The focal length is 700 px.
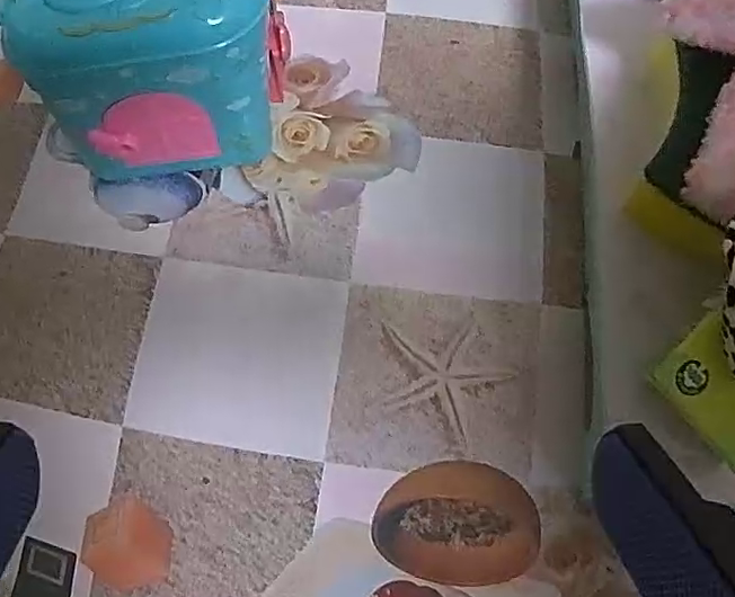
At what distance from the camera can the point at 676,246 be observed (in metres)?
0.234

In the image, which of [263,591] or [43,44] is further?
[263,591]

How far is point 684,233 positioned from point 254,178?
0.514 ft

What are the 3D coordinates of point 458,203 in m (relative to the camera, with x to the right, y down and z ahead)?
(0.033, -0.034, 0.245)

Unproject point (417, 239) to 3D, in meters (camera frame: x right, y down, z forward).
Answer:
(0.018, -0.020, 0.240)

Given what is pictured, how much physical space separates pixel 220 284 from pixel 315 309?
0.110 feet

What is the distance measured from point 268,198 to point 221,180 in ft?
0.064

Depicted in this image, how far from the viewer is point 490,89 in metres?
0.263

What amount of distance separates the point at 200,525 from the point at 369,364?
0.246 feet

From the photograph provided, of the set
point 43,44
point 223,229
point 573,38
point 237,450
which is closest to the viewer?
point 43,44

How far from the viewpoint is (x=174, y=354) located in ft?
0.732

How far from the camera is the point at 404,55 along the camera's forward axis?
268 millimetres

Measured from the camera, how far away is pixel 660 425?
21.7 cm

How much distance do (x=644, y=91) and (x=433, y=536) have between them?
191 mm

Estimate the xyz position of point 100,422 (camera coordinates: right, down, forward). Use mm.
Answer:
(-87, 42, 214)

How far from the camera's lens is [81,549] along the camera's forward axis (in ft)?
0.653

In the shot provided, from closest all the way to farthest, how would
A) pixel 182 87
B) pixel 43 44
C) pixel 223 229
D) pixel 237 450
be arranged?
pixel 43 44 → pixel 182 87 → pixel 237 450 → pixel 223 229

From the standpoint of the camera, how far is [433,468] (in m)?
0.213

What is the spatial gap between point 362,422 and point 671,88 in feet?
0.580

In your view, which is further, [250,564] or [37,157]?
[37,157]

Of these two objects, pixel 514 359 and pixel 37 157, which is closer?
pixel 514 359

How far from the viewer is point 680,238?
0.750ft

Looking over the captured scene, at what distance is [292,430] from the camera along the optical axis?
0.708 feet
